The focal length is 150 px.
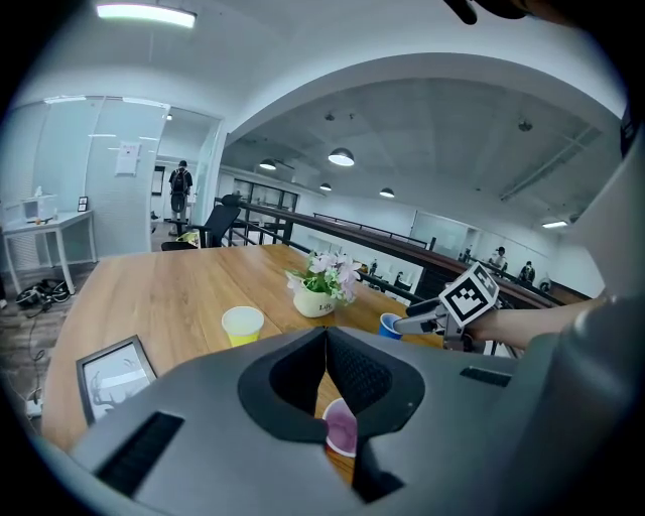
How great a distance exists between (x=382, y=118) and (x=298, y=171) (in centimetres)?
366.5

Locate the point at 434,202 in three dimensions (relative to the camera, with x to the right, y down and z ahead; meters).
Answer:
(3.715, -1.762, 4.233)

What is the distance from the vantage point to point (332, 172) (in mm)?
5518

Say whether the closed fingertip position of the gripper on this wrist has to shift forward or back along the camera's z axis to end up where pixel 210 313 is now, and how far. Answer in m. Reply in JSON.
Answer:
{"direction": "forward", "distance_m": 0.205}

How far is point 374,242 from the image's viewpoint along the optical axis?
2.523 feet

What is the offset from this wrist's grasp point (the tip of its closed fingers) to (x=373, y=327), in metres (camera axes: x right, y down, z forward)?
(0.144, 0.163, 0.310)

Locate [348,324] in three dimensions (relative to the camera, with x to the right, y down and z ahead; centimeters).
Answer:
(7.3, 19.9, 41.3)

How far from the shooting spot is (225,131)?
193.7 cm

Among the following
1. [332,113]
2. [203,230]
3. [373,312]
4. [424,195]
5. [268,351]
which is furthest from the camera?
[424,195]

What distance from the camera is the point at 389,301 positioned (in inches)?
23.31

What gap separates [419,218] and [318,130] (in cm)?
452.2

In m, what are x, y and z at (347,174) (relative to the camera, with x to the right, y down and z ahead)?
(0.935, -3.077, 5.392)

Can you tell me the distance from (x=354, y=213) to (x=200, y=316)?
238.58 inches

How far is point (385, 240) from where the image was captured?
0.74 meters

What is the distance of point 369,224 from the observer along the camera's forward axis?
5.75m

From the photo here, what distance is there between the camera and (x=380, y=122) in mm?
2465

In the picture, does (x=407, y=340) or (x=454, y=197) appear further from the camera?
(x=454, y=197)

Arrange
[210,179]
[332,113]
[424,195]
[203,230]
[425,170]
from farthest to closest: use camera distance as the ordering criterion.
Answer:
[424,195] > [425,170] > [332,113] > [210,179] > [203,230]

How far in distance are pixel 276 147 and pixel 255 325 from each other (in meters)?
5.97

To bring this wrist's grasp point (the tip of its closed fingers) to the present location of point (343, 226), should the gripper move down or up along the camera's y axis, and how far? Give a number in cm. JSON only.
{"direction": "up", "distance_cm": 22.7}

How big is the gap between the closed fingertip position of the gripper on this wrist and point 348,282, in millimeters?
267

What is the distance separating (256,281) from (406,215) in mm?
5847

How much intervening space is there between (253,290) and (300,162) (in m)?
6.00

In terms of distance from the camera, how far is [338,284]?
35.7 centimetres

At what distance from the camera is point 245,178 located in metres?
4.80

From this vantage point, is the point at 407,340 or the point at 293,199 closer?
the point at 407,340

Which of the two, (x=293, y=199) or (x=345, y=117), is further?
(x=293, y=199)
